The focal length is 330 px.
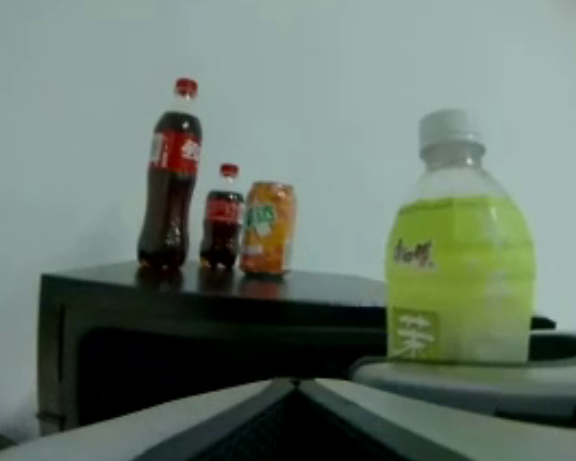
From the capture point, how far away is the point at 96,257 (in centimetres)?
55.5

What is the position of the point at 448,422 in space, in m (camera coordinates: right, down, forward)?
(0.043, 0.052, 0.076)

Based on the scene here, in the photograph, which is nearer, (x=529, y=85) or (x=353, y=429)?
(x=353, y=429)

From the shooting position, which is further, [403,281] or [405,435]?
[403,281]

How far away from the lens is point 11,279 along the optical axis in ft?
1.691

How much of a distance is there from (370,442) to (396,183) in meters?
0.663

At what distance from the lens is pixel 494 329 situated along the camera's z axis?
11.1 cm

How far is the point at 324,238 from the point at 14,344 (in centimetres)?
64.2

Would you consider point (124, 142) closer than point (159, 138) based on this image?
No

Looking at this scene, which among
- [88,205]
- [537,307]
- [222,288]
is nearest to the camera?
[222,288]

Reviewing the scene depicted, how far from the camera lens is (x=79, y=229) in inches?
21.66

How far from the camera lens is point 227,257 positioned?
18.47 inches

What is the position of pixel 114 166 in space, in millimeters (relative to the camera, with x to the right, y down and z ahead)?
(-326, -119, 569)

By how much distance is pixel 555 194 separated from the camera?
767 mm

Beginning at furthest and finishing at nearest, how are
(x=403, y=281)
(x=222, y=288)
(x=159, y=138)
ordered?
(x=159, y=138) > (x=222, y=288) > (x=403, y=281)

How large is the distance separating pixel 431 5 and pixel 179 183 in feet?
2.727

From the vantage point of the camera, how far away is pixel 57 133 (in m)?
0.547

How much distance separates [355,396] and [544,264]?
36.51 inches

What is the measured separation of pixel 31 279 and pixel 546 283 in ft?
3.920

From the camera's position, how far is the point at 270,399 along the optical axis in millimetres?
97

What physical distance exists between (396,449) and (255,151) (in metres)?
0.604

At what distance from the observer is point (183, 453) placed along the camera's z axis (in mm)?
64

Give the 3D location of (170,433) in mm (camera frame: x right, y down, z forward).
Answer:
(-30, 51, 73)
